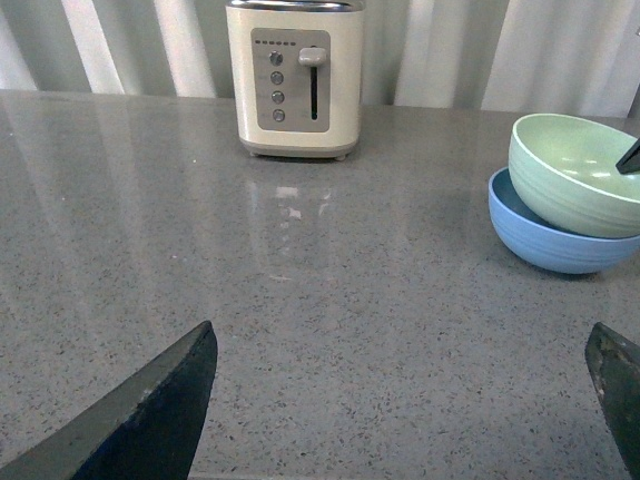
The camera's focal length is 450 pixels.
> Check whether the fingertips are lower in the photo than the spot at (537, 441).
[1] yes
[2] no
2
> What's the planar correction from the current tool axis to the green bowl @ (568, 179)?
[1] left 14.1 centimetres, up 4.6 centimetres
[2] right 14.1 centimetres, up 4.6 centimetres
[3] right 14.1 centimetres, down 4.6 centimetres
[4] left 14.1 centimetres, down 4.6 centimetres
3
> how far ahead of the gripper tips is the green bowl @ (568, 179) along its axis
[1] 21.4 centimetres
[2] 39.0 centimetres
1
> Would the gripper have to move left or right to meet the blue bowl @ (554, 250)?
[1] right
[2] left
1
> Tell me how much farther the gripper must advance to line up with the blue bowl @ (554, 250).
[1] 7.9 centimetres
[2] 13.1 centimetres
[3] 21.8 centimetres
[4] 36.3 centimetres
3
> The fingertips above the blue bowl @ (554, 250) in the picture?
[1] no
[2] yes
1
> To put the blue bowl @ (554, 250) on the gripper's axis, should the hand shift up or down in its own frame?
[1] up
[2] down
2
